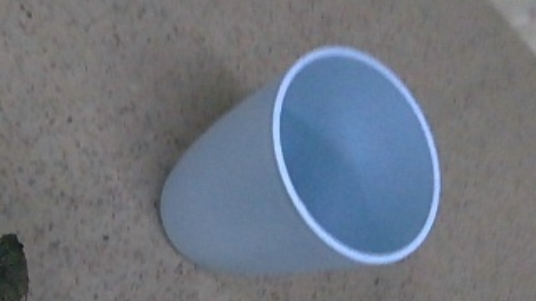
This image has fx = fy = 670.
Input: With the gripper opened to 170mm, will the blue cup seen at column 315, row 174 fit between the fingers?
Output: yes
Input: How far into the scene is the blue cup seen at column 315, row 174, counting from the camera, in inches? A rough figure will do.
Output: 12in
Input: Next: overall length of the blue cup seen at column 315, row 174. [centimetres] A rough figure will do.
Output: 11cm
